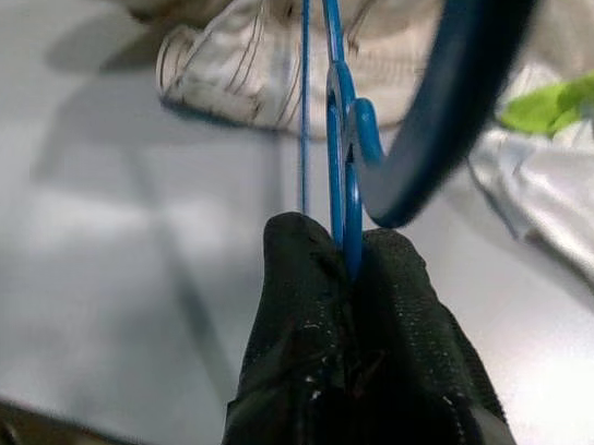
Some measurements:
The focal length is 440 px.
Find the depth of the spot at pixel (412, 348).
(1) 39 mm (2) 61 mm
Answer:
(2)
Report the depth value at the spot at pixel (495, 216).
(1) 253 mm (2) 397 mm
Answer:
(1)
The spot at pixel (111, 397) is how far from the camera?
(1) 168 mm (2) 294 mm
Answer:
(1)
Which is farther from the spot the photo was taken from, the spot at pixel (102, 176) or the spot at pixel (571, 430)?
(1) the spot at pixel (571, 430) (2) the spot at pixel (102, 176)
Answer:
(2)
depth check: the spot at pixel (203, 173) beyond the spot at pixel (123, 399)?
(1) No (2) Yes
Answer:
(2)
